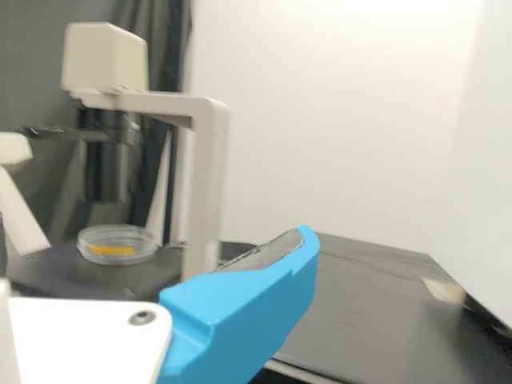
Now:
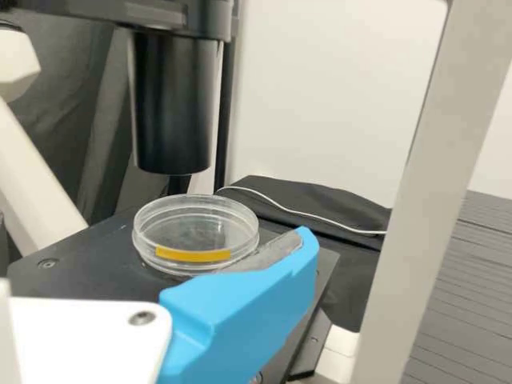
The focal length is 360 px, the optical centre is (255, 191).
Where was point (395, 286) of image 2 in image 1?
[191, 244]
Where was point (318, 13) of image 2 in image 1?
[238, 112]
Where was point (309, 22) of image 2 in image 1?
[232, 118]
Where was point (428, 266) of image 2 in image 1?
[202, 233]
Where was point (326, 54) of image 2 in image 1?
[245, 140]
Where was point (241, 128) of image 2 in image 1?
[183, 197]
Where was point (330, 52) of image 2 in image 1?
[248, 139]
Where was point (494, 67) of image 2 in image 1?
[209, 152]
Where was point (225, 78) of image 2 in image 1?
[170, 158]
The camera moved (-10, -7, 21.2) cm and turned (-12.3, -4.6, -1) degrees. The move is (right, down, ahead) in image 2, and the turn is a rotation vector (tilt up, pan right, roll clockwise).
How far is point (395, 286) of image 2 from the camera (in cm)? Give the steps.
Same point in image 1: (191, 244)
Lens distortion: small
Corrected for the turn = (191, 244) rotated by (12.3, 4.6, 1) degrees = (221, 165)
Shift in x = 221 - 395 = -174 px
Pixels from centre = 221 - 255 = -34 px
Depth = (focal length * move right - pixels from centre * move ahead) / shift = (360 * (-10) - (-34) * 21.2) / (-174) = (-3600 - (-720.8)) / (-174) = -2879.2 / (-174) = 16.5 cm
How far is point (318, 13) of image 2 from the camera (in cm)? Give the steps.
Same point in image 1: (238, 112)
Lens distortion: small
Corrected for the turn = (238, 112) rotated by (12.3, 4.6, 1) degrees = (269, 26)
Shift in x = 269 - 318 = -49 px
Pixels from centre = 269 - 255 = 14 px
Depth = (focal length * move right - pixels from centre * move ahead) / shift = (360 * (-10) - 14 * 21.2) / (-49) = (-3600 - 296.8) / (-49) = -3896.8 / (-49) = 79.5 cm
